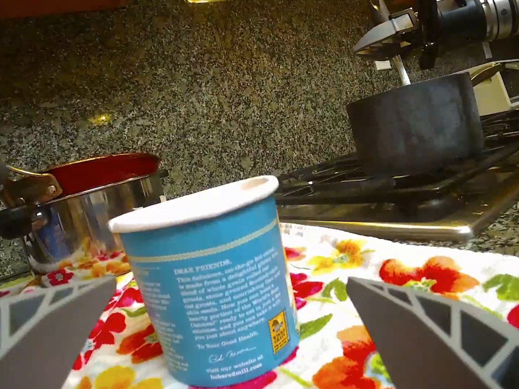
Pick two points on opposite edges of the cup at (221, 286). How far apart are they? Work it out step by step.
Actual size ≈ 6.7 cm
Endpoints: (146, 307), (286, 268)
Size in pixels = √((286 - 146)² + (307 - 268)²) = 145 px
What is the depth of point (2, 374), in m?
0.063
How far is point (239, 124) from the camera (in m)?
0.812
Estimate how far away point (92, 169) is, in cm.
37.4
